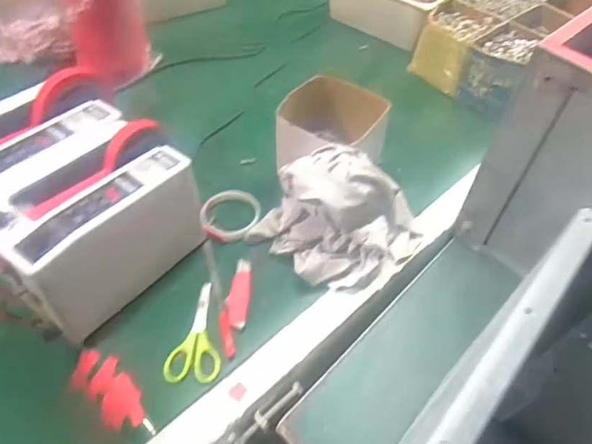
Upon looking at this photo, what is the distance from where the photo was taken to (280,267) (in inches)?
25.21

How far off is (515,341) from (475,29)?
2.723ft

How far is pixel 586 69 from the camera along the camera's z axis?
43.3 cm

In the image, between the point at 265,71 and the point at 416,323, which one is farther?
the point at 265,71

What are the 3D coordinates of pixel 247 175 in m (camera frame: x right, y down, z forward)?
(-0.076, -0.075, 0.749)

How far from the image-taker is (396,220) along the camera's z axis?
0.655m

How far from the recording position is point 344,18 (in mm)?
1057

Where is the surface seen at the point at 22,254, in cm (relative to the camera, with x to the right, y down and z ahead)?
(-26.9, 3.2, 48.5)

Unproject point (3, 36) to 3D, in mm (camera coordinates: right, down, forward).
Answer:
(-563, -360, 951)

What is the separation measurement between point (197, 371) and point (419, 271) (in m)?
0.315

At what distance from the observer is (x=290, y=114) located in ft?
2.336

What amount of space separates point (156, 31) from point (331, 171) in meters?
0.644

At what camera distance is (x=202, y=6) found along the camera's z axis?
43.08 inches

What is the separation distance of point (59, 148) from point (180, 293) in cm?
23.1

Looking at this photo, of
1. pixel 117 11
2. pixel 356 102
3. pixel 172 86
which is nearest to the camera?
pixel 356 102

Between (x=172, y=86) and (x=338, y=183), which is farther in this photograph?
(x=172, y=86)

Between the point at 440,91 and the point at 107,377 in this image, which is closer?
the point at 107,377

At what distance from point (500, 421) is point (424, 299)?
0.602 ft

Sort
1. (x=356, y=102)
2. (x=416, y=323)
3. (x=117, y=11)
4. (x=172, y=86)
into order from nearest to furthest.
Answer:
1. (x=416, y=323)
2. (x=356, y=102)
3. (x=117, y=11)
4. (x=172, y=86)

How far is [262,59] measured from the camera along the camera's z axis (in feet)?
3.280

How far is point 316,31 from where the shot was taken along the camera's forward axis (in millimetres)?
1052

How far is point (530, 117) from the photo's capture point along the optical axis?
498mm

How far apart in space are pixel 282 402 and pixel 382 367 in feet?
0.411
